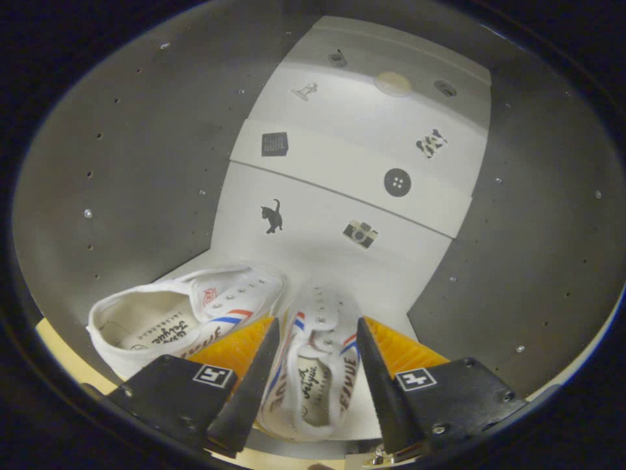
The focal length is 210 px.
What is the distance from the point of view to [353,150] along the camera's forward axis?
251 millimetres

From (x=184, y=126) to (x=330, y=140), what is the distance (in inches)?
7.15

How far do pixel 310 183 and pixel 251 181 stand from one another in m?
0.083

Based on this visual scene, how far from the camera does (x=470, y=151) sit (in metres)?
0.223

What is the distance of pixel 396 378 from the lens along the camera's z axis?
64mm

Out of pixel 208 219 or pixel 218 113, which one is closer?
pixel 218 113

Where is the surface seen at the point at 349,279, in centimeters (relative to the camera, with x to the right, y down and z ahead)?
(5.2, 7.3, 29.6)

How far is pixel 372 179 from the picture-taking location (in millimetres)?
258

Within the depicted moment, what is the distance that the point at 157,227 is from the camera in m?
0.178

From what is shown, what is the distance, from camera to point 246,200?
11.17 inches

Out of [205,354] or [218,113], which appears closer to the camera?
[205,354]

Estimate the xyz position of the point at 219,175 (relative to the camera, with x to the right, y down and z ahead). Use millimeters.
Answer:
(-130, -94, 260)

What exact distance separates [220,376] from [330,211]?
0.807 feet

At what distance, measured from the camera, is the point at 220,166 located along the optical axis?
0.821 feet

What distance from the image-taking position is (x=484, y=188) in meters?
0.205

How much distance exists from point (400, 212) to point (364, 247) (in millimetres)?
74

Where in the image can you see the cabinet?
(110, 196)
